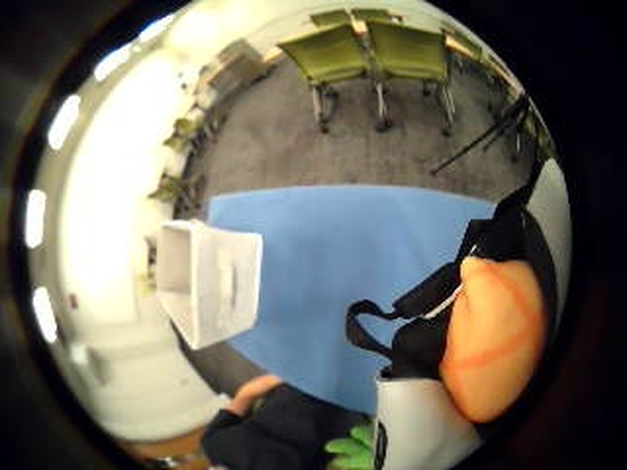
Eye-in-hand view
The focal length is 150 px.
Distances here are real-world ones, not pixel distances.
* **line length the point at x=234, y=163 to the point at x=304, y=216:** 1720 millimetres.
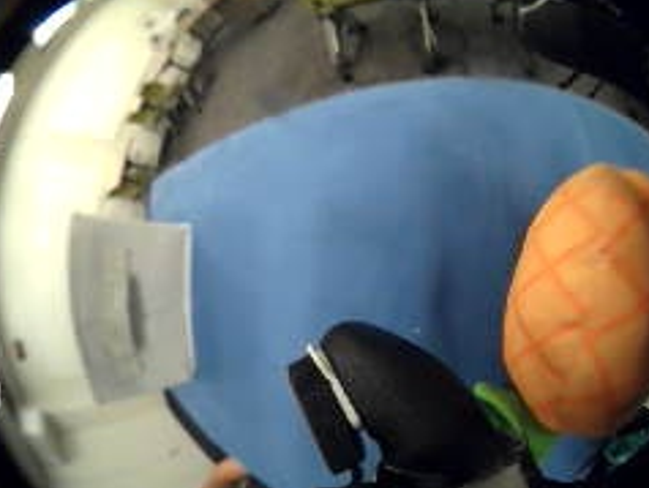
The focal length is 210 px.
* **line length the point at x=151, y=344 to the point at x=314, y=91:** 1424 millimetres.
